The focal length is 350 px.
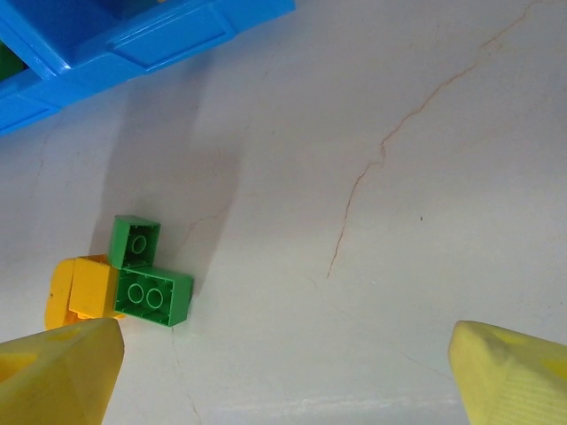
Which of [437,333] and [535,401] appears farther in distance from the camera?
[437,333]

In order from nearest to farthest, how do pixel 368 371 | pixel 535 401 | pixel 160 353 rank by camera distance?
pixel 535 401
pixel 368 371
pixel 160 353

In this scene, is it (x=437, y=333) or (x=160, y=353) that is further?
(x=160, y=353)

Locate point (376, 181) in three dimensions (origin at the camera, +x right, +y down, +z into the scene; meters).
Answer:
(0.056, -0.019, 0.206)

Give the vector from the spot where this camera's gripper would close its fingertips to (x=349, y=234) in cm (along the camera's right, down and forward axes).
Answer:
(3.9, -2.1, 11.6)

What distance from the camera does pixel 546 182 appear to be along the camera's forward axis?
177 millimetres

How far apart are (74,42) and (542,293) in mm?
306

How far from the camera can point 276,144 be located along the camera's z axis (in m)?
0.23

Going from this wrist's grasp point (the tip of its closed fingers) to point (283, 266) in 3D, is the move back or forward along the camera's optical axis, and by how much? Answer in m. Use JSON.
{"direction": "forward", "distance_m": 0.129}

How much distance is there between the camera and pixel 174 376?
248 millimetres

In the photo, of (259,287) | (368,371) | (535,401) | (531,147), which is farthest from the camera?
(259,287)

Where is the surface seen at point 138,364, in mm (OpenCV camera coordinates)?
(-107, 114, 259)

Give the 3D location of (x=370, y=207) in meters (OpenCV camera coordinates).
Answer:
(0.053, -0.003, 0.206)

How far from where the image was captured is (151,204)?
26.0 cm

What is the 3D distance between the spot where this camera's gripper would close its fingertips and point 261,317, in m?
0.14

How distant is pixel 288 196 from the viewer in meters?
0.22

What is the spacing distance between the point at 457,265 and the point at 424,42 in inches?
5.03

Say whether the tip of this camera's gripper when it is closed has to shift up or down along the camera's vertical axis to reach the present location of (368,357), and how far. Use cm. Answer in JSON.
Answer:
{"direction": "down", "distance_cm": 5.1}

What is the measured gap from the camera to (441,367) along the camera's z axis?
0.19 metres

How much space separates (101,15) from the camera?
246 millimetres

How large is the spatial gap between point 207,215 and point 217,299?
0.06 m

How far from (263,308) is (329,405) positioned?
70 millimetres

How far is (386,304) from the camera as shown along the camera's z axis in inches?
7.93

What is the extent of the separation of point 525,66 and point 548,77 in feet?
0.04

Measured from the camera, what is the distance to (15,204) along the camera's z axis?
31.0cm

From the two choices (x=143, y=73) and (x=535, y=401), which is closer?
(x=535, y=401)

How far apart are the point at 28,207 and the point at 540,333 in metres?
0.38
